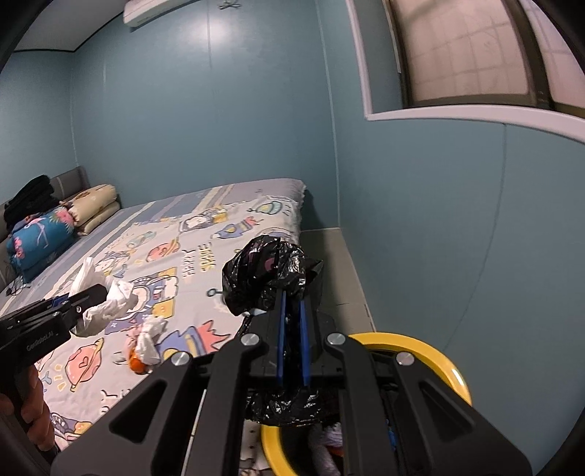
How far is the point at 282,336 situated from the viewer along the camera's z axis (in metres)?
0.080

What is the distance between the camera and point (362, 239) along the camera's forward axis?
108.9 centimetres

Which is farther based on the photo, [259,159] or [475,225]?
[259,159]

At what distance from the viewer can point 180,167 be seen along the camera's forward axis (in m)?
1.641

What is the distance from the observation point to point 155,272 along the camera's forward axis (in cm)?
66.5

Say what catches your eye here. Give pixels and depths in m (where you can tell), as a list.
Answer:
- yellow-rimmed bin [431, 351]: 0.252 m
- crumpled black plastic bag [263, 275]: 0.126 m
- folded blue quilt [40, 234]
- window [475, 55]

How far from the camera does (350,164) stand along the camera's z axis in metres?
1.182

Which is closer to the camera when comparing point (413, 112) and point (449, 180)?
point (449, 180)

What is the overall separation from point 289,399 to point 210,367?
3.9 centimetres

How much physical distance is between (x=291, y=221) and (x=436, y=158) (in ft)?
2.218

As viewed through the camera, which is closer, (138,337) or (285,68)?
(138,337)

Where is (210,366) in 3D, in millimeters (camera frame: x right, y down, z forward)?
(-30, 47, 69)

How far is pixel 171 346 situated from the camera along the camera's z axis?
1.292 feet

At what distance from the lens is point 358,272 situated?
1249mm

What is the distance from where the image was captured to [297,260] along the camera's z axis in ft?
0.407

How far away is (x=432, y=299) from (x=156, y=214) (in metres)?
1.551

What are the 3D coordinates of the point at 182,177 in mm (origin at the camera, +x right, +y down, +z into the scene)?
(-923, -507, 1678)

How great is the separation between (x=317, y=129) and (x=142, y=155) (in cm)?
151.8
